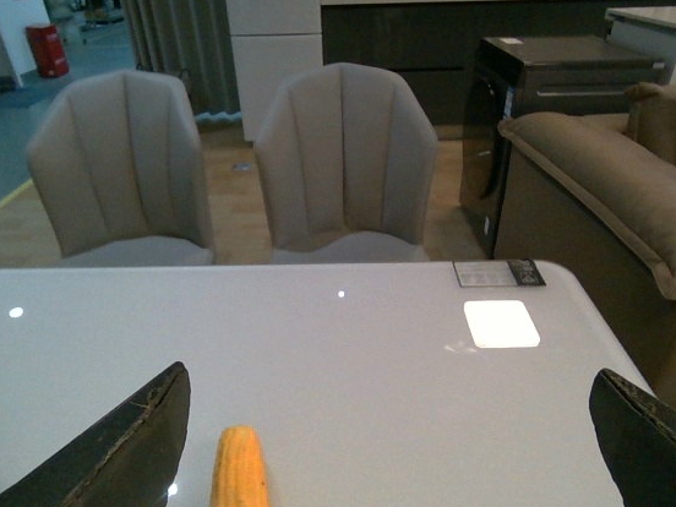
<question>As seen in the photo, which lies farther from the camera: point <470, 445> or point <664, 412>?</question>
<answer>point <470, 445></answer>
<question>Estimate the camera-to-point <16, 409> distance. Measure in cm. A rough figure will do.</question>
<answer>56 cm</answer>
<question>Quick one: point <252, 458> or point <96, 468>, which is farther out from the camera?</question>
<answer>point <252, 458></answer>
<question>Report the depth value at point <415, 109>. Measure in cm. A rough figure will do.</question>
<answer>117 cm</answer>
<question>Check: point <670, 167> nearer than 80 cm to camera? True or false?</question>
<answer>false</answer>
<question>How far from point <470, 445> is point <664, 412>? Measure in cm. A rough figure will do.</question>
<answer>47 cm</answer>
